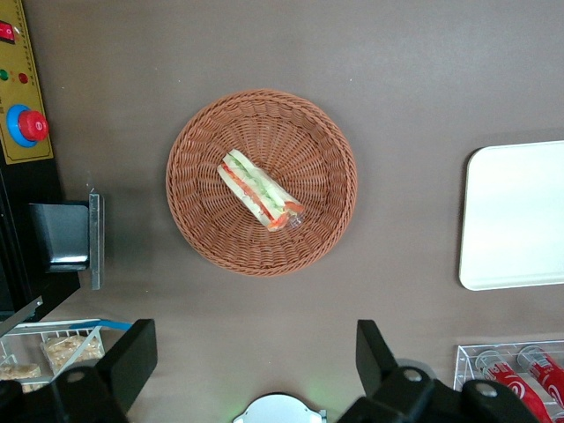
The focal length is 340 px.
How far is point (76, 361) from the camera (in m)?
0.630
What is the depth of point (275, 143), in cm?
54.7
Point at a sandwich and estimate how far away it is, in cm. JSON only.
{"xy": [260, 189], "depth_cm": 48.8}
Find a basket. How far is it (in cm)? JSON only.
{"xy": [204, 221], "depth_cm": 57.6}
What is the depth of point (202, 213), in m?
0.578
